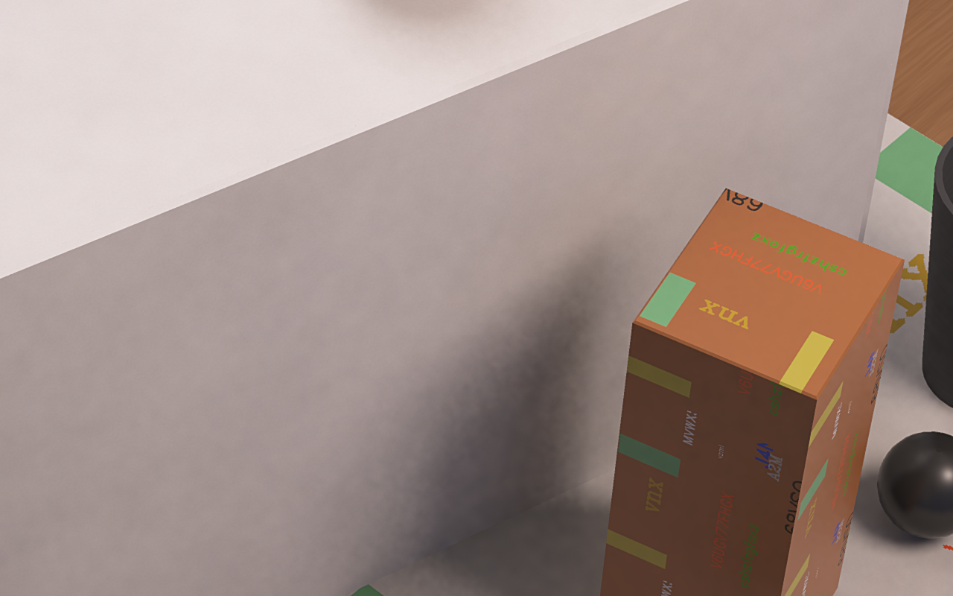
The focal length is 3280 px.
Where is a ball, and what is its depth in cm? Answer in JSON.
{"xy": [919, 484], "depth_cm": 129.0}
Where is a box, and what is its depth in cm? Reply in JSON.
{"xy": [748, 409], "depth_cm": 113.4}
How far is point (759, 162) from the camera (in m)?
1.247
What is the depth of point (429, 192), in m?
1.145
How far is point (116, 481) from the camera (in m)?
1.155
